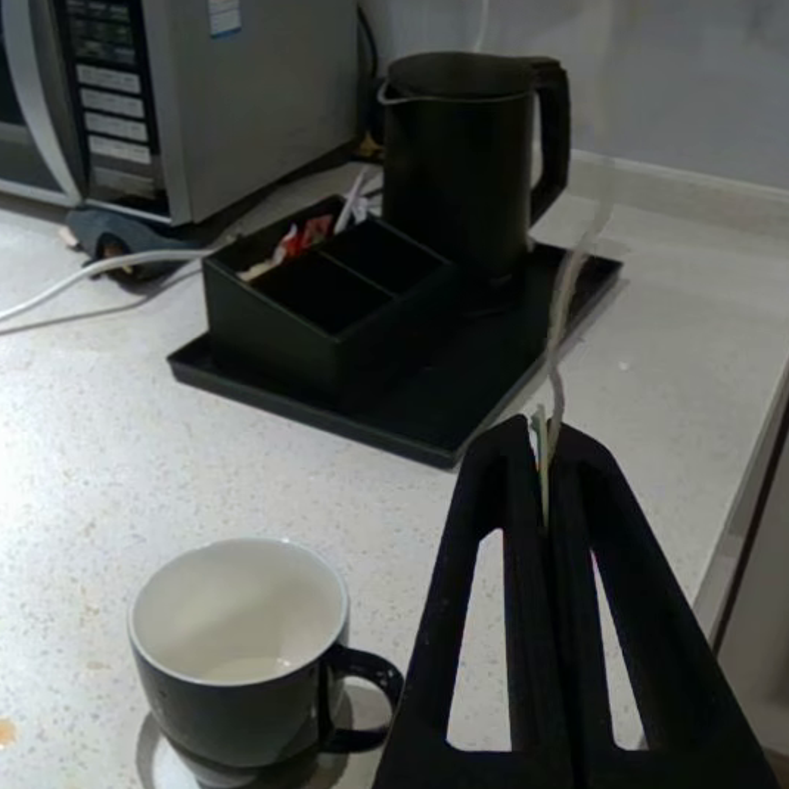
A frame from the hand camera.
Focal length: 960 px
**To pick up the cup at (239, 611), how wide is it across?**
Around 9.0 centimeters.

